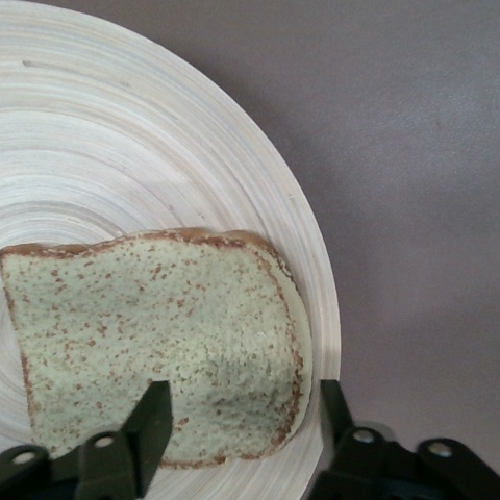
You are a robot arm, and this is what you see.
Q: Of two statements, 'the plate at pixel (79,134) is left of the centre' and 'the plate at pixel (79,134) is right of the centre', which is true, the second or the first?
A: the first
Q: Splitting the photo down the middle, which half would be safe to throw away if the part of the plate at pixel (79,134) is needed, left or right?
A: right
